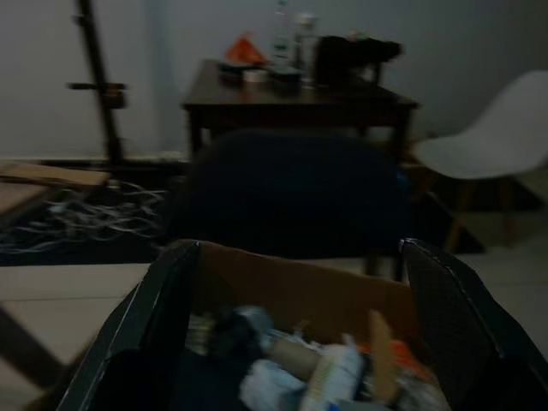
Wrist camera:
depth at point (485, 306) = 0.074 m.
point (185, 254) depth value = 0.093 m.
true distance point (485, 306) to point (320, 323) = 0.522 m.
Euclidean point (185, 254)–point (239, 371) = 0.440 m.
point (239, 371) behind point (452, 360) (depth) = 0.397 m.
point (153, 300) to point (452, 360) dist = 0.068 m.
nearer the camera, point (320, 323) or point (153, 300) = Point (153, 300).
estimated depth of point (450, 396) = 0.081 m.
